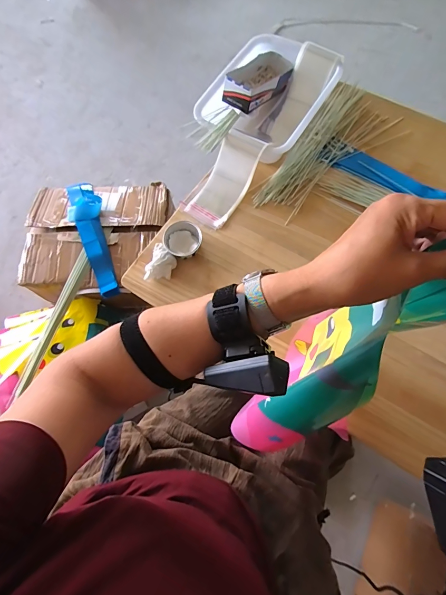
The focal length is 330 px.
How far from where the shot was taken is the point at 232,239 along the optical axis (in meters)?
0.742

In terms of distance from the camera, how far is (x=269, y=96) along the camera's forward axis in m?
0.830

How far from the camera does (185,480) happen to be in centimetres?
46.5

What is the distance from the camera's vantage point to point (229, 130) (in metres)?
0.734

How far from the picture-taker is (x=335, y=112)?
0.808 m

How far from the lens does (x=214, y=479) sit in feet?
1.590

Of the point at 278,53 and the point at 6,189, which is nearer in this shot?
the point at 278,53

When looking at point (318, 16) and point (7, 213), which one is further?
point (318, 16)

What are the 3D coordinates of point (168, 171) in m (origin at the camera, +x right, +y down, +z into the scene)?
(-0.248, -0.580, 1.518)

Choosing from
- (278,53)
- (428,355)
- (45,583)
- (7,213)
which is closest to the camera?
(45,583)

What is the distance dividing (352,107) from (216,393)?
30.74 inches

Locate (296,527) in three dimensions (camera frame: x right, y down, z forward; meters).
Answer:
(0.109, 0.341, 0.490)

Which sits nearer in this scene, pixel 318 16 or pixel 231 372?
pixel 231 372

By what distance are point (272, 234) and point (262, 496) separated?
51.2cm

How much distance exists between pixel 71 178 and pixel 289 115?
3.388ft

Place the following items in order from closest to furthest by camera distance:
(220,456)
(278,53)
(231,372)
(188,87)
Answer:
1. (231,372)
2. (220,456)
3. (278,53)
4. (188,87)

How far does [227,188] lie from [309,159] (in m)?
0.217

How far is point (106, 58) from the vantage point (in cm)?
187.1

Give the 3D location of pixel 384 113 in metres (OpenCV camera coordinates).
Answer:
(0.418, -0.477, 0.854)

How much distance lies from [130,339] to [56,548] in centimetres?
15.2

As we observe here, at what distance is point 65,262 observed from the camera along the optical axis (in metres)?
0.954

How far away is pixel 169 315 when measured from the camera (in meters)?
0.289

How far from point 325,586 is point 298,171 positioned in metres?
0.766
